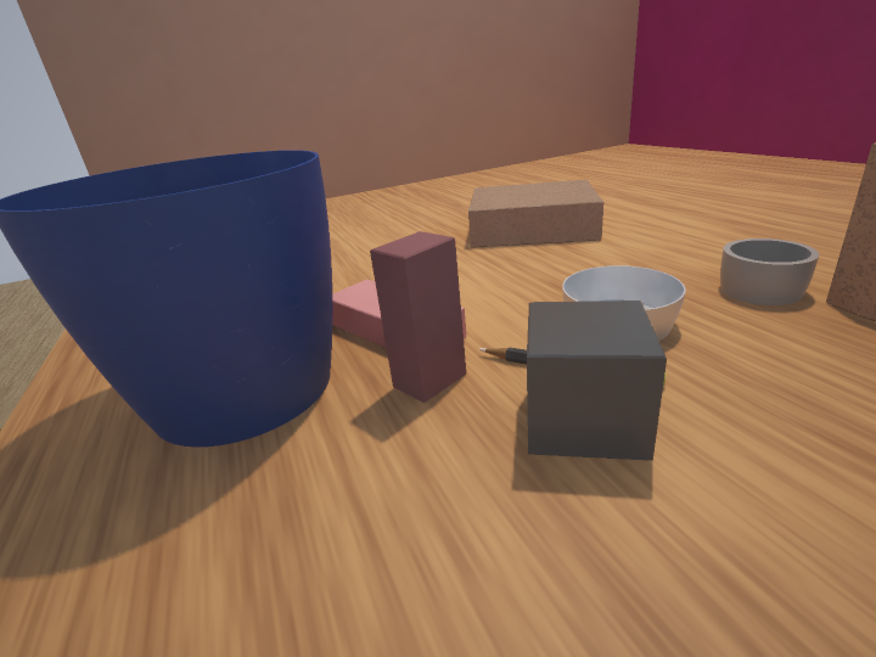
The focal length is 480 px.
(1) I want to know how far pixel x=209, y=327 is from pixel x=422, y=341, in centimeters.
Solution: 10
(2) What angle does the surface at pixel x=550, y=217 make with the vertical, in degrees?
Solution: 0
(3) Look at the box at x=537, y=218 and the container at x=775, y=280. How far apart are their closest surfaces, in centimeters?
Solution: 13
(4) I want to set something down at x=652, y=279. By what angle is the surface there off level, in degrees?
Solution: 84
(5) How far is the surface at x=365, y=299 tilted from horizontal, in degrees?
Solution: 0
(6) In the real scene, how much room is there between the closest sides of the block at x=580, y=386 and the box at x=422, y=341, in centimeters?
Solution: 4
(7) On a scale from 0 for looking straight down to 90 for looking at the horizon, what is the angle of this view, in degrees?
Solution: 63
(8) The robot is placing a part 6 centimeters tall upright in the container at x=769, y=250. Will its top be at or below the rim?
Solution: no
